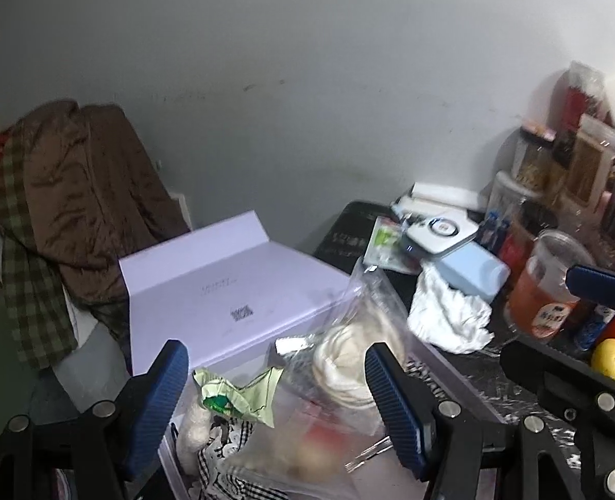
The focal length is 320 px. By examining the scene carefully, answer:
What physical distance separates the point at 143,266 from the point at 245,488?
337 mm

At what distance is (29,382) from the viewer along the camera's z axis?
56.7 centimetres

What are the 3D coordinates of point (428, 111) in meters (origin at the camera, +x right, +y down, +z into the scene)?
(0.188, -0.210, 0.425)

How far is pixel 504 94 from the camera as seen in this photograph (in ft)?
1.163

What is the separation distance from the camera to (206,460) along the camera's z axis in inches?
6.32

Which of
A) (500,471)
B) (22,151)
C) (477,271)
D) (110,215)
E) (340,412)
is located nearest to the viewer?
(500,471)

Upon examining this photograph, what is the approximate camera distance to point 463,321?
1.031 ft

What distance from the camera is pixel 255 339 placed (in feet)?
0.803

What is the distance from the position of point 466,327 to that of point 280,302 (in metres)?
0.203

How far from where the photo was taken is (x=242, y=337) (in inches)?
9.68

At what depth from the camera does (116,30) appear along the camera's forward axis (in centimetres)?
51.5

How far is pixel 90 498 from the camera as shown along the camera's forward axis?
36mm

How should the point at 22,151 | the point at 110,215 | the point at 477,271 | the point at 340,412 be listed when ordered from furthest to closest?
1. the point at 110,215
2. the point at 22,151
3. the point at 477,271
4. the point at 340,412

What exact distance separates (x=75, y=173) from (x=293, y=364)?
21.80 inches

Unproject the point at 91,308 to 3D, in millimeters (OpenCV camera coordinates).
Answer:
(-459, 123, 553)

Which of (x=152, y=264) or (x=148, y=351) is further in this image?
(x=152, y=264)

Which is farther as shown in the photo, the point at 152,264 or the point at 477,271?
the point at 152,264

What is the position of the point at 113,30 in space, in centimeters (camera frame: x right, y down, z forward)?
(-44.7, -54.3, 51.9)

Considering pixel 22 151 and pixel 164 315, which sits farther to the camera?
pixel 22 151

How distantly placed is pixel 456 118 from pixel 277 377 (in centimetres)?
43.1

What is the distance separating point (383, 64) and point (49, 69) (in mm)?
1069

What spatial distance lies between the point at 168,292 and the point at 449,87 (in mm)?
483

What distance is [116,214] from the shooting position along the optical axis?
577 mm
